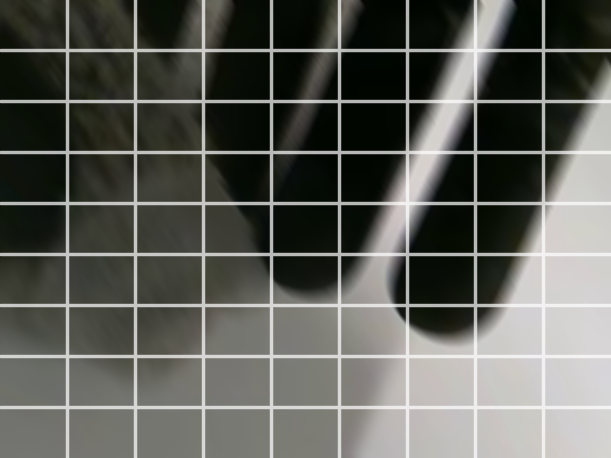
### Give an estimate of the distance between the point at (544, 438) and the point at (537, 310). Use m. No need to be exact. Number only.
0.05

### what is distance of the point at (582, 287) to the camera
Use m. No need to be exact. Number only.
0.34

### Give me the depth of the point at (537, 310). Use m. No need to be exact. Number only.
0.31

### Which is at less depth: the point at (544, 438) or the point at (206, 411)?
point at (206, 411)

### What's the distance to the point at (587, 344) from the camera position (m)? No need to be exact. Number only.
0.32

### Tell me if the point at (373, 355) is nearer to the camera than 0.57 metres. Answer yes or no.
Yes.

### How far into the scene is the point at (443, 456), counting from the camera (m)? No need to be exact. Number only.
0.24

